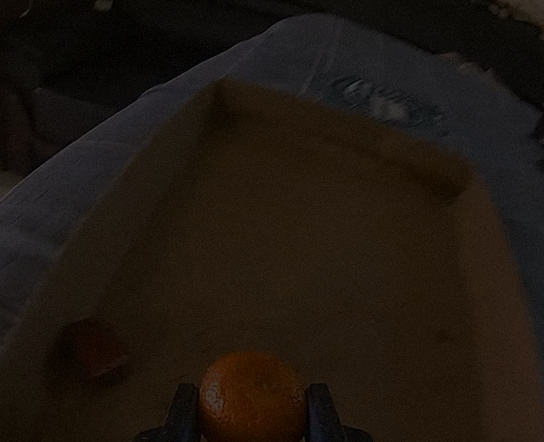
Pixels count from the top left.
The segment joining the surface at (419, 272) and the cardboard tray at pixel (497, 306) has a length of 5.2 centimeters.
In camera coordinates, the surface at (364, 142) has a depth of 29.6 centimeters.
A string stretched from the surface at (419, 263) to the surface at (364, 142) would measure 10.2 centimeters.
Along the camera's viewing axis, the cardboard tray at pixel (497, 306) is 20.5 centimeters out.
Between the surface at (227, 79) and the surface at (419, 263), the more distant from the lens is the surface at (227, 79).
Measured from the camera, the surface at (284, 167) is 28.0 centimeters away.
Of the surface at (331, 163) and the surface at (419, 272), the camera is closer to the surface at (419, 272).
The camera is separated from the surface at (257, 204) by 24.4 centimeters.
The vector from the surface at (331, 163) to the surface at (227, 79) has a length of 9.6 centimeters.
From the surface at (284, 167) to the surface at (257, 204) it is 4.8 centimeters.
